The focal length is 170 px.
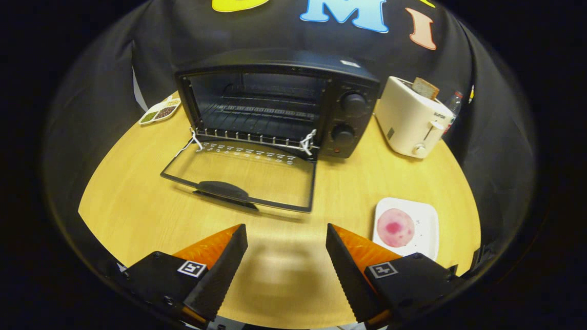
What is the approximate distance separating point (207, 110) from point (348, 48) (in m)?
0.55

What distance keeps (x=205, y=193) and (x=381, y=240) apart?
311 mm

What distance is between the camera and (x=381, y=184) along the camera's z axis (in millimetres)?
296

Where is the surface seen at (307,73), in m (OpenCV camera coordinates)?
(0.018, -0.126, 0.169)

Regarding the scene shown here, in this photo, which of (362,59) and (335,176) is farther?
(362,59)

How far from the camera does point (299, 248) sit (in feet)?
0.70

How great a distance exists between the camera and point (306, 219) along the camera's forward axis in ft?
0.82

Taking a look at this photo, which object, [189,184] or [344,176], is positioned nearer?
[189,184]

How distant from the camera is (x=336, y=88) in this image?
0.18m

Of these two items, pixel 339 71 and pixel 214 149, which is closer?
pixel 339 71

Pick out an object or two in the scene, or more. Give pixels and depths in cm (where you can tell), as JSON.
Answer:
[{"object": "white toaster", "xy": [410, 121], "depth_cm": 26.2}, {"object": "white plate", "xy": [423, 229]}, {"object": "table", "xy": [128, 203]}, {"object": "toaster oven door", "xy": [238, 178], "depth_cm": 30.0}, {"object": "small divided dish", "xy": [160, 111], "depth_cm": 44.8}]

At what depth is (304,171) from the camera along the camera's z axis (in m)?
0.32

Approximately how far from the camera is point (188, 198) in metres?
0.26

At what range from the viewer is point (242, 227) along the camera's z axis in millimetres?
137

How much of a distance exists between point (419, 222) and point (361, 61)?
2.052ft

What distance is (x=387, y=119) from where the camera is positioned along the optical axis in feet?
1.20

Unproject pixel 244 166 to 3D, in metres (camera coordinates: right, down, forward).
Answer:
(-0.097, 0.004, 0.320)

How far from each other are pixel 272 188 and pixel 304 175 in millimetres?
66
